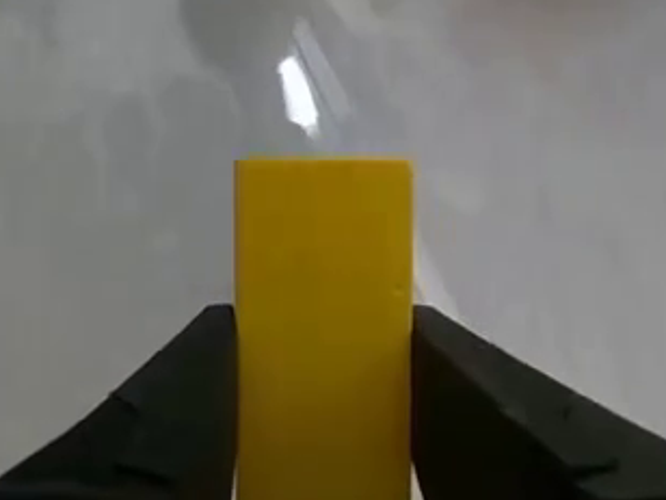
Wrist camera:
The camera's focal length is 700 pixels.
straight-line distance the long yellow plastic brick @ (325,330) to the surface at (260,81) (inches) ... 8.7
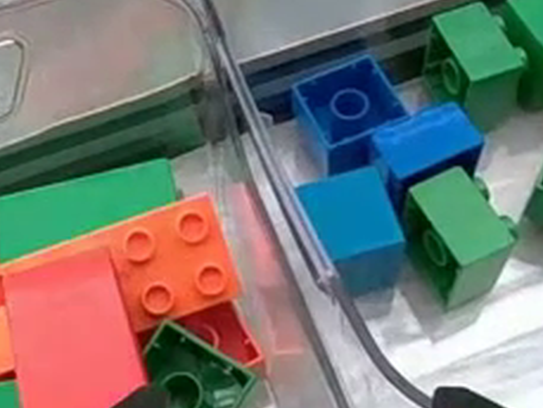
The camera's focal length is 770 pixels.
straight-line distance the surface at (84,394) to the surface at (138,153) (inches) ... 5.3
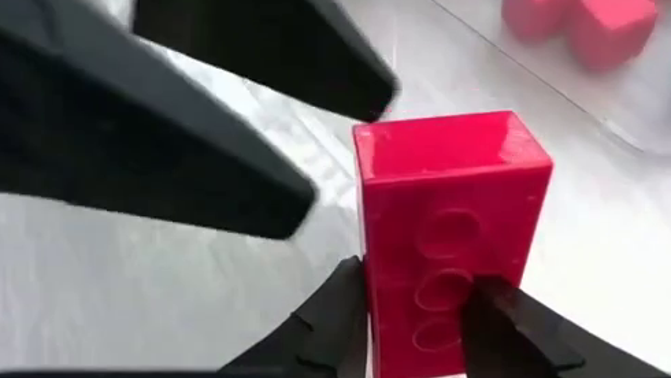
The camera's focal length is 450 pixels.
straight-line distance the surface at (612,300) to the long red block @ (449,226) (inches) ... 5.9
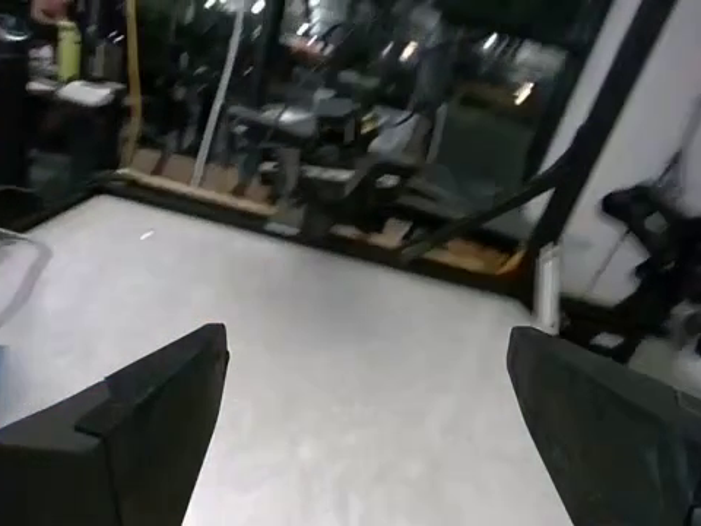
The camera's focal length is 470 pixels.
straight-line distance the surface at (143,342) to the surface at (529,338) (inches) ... 15.1
